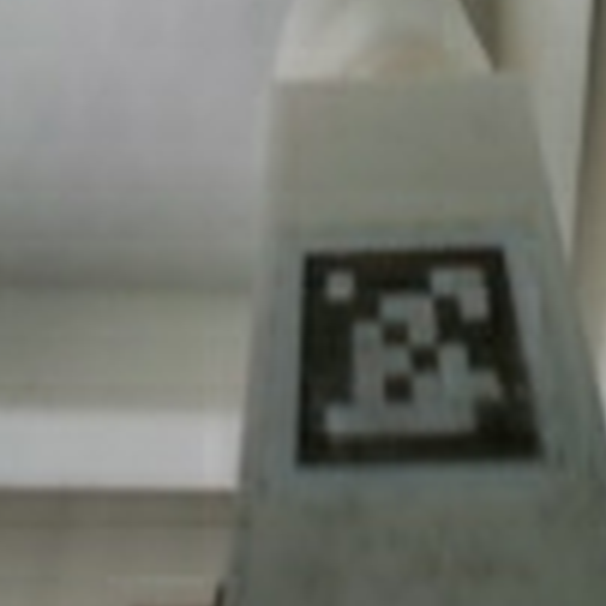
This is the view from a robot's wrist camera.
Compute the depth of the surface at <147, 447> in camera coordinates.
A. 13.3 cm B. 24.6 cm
A.
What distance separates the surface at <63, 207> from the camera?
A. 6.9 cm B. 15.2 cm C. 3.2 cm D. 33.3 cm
B.
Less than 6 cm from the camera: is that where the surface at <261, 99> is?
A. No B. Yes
A.
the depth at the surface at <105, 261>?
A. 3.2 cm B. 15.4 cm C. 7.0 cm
B.
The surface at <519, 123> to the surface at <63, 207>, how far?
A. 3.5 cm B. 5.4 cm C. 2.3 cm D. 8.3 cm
D.
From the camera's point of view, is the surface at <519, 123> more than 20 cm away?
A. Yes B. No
B.
